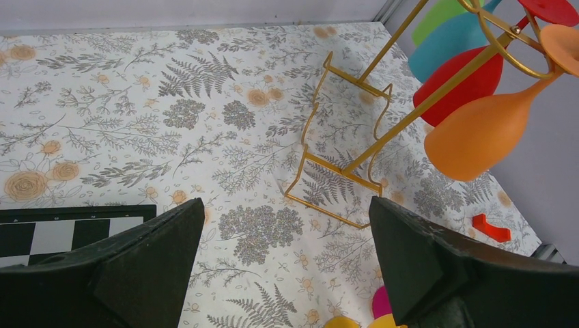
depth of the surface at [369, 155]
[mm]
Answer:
About 427 mm
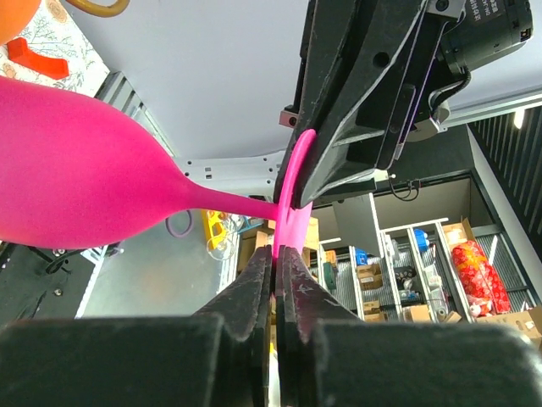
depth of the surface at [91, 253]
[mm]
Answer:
About 555 mm
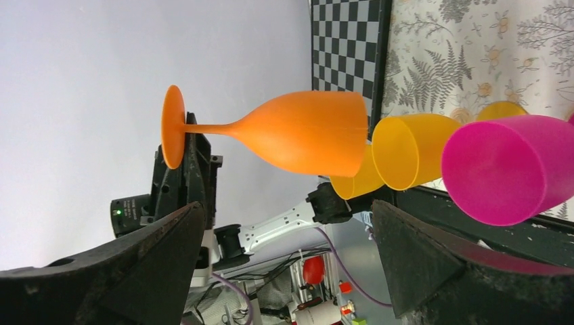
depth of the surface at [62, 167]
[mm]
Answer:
About 766 mm
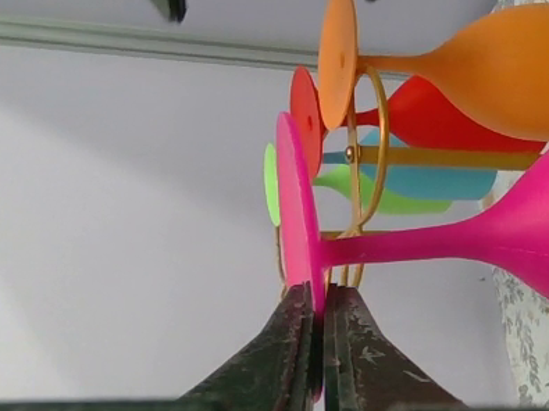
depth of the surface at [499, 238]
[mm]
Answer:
About 152 mm
